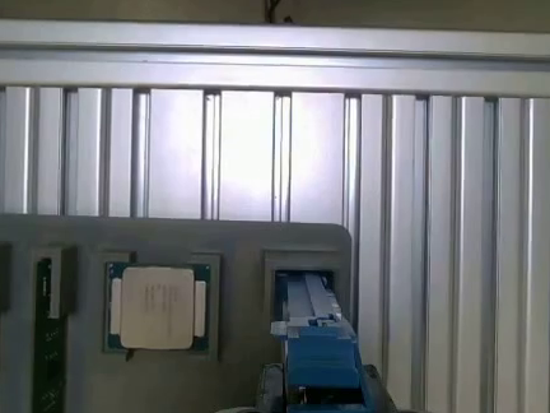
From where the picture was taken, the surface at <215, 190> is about 283 mm away.
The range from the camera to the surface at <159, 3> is 1102 mm.
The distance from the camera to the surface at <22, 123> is 278 mm.
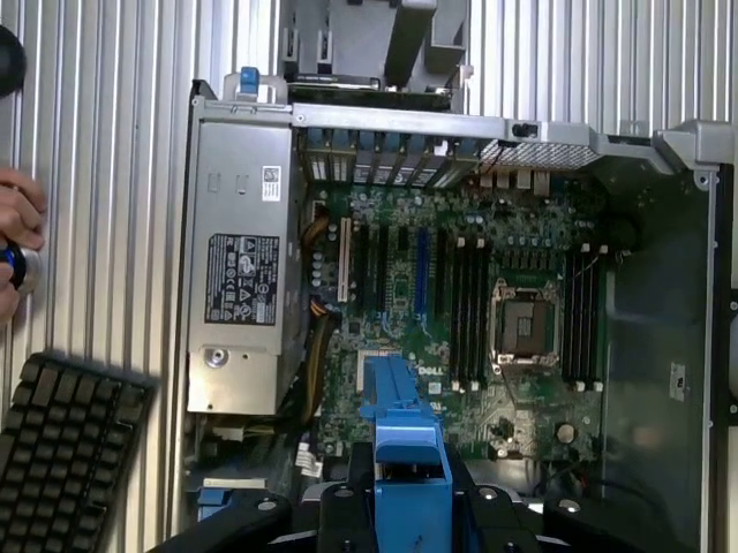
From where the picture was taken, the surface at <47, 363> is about 453 mm away.
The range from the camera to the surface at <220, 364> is 325 mm.
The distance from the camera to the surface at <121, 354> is 482 mm.
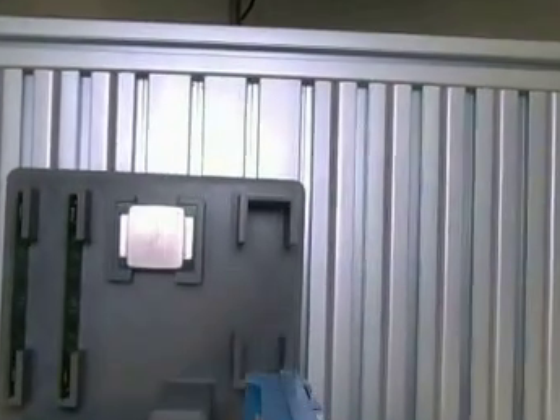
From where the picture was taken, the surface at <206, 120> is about 458 mm away.
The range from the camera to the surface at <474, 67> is 483 mm.
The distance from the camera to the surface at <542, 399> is 459 mm.
